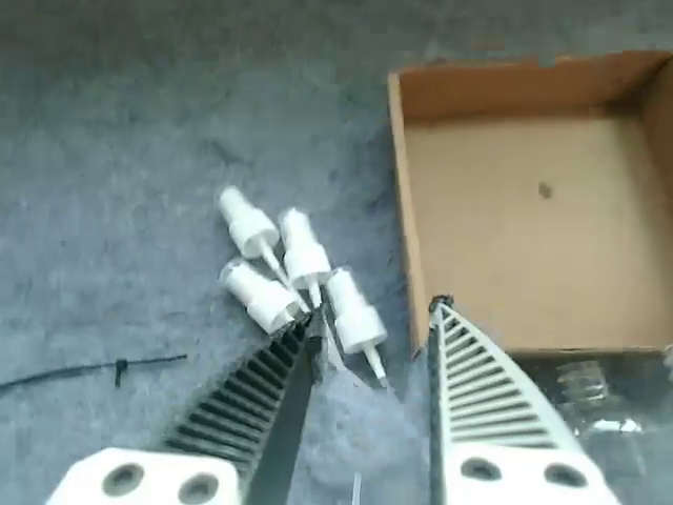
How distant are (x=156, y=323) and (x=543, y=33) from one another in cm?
29.2

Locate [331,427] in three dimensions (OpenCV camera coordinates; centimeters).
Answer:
(-0.2, 8.1, 22.0)

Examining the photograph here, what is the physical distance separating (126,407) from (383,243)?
6.04 inches

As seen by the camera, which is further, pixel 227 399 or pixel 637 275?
pixel 637 275

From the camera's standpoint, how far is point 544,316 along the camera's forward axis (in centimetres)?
23.5

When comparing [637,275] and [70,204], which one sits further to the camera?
[70,204]

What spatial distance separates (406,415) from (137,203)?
190 millimetres

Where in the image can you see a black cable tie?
(121, 366)

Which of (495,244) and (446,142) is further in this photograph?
(446,142)

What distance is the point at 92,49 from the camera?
32.5 cm

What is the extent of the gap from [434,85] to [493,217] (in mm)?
79

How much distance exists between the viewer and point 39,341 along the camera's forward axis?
250mm

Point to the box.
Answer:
(527, 209)

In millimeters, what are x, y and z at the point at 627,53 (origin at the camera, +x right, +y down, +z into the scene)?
(150, -102, 244)

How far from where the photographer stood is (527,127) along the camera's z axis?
276 millimetres

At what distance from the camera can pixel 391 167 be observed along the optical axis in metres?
0.274

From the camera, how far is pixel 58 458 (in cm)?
22.8

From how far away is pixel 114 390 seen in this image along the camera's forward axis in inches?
9.35

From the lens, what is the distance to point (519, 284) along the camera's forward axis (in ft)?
0.792
